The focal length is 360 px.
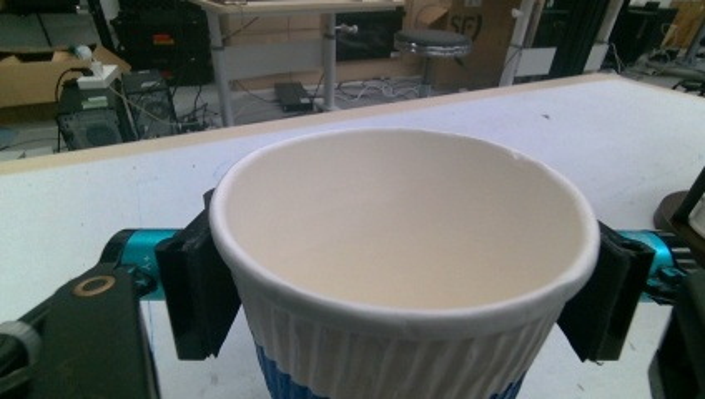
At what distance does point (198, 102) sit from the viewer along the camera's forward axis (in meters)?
2.180

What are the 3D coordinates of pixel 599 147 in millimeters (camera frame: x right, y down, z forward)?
(230, -49, 335)

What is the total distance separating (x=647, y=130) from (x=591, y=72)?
243.9 cm

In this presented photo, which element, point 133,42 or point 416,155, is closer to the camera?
point 416,155

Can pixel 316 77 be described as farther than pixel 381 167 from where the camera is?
Yes

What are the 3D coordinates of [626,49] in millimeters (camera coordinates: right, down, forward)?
(2411, -1327, 3158)

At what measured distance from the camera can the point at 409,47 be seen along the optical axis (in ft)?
4.731

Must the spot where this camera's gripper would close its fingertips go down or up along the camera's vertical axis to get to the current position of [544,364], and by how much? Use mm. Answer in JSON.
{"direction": "down", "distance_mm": 61}

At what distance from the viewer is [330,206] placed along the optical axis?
3.89 inches

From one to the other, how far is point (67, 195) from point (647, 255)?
303 mm

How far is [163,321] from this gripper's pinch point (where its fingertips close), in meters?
0.115

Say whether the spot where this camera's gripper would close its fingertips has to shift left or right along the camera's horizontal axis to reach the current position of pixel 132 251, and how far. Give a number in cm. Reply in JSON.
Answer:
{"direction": "left", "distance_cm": 5.9}

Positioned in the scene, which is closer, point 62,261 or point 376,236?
point 376,236

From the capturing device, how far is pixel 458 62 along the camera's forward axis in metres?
2.493

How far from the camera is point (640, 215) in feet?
0.799

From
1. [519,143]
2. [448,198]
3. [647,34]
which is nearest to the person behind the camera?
[448,198]

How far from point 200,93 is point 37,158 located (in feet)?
7.347

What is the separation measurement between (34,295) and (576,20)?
4.873 feet

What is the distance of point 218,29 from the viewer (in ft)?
4.772

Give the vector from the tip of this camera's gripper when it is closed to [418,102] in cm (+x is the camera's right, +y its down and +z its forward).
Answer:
(6.8, -12.2, 31.3)

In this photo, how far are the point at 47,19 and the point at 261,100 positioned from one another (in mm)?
1388

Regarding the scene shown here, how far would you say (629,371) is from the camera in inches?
5.83

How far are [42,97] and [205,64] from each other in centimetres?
92.5

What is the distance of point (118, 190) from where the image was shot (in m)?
0.248

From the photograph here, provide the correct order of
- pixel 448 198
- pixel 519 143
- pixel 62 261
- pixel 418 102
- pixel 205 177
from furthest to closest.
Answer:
pixel 418 102, pixel 519 143, pixel 205 177, pixel 62 261, pixel 448 198

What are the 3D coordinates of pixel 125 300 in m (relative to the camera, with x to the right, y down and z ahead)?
(-0.038, 0.017, 0.060)

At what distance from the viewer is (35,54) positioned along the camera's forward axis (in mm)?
1887
